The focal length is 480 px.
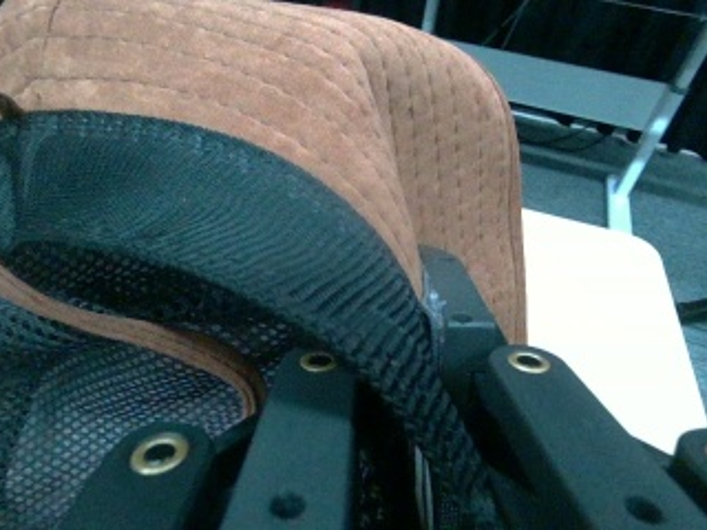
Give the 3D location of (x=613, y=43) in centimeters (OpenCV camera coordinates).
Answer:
(93.6, -80.2, 173.0)

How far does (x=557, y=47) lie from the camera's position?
178.3 centimetres

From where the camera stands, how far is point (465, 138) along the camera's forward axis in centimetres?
15.9

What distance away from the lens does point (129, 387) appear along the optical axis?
0.317ft

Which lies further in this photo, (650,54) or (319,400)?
(650,54)

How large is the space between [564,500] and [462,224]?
0.385ft

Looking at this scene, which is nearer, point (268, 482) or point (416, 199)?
point (268, 482)

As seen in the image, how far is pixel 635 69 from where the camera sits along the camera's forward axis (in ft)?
5.749

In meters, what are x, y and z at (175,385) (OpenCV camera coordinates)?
(-0.037, 0.025, 0.098)

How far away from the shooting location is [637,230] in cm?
154.6

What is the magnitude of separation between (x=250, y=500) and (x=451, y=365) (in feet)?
0.136

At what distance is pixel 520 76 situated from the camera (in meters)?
1.520

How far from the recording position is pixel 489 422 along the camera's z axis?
7.1 centimetres

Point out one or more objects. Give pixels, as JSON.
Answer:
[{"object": "hat", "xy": [268, 76]}]

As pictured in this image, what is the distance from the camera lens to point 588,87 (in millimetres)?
1474

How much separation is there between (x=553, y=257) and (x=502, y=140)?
28.6 cm

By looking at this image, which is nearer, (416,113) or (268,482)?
(268,482)

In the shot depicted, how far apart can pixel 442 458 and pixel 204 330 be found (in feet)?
0.171
